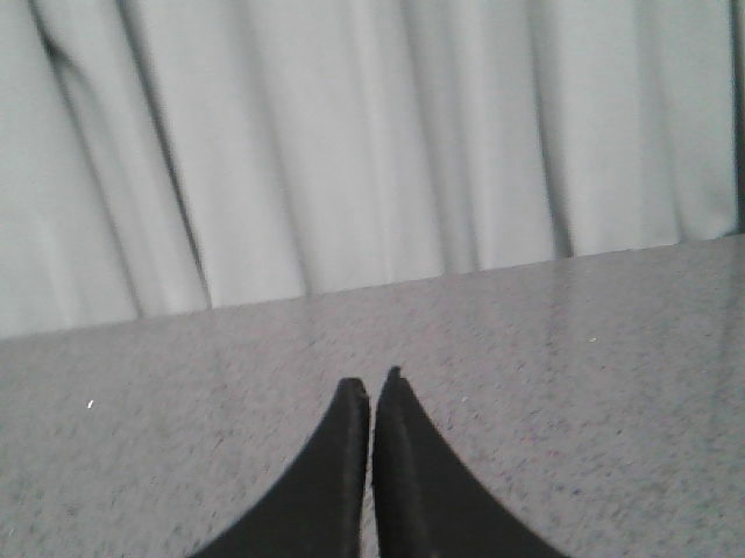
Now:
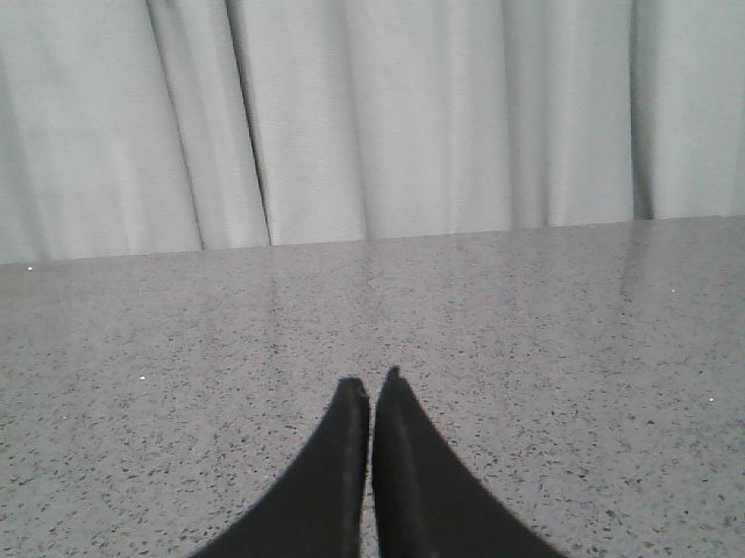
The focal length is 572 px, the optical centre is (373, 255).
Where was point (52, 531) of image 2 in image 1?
out of view
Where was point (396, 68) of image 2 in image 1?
[323, 129]
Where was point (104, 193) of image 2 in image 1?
[33, 270]
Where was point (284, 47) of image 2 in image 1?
[211, 117]
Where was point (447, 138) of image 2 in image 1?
[377, 194]
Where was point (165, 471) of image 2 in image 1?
out of view
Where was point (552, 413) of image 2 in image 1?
hidden
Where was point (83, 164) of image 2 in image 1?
[9, 243]
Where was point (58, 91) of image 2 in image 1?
out of view
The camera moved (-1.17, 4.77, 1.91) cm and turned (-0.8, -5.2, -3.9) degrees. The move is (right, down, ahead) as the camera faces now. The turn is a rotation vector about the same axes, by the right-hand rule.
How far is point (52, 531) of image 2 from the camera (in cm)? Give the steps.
Match in image 1: out of view, so can't triangulate
Estimated depth ≈ 23.9 cm
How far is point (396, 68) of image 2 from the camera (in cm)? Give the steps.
Match in image 1: (323, 129)
Lens distortion: small
Without the rotation = (323, 129) rotated by (0.8, 5.2, 3.9) degrees = (384, 120)
Disparity in y = 120 - 68 = 52 px
Pixels from centre = 120 - 255 = -135 px
Depth = (focal length · move down - pixels from centre · move ahead) / disparity = (572 · 4.77 - (-135) · 1.91) / 52 = (2728.44 - (-257.85)) / 52 = 2986.29 / 52 = 57.4 cm
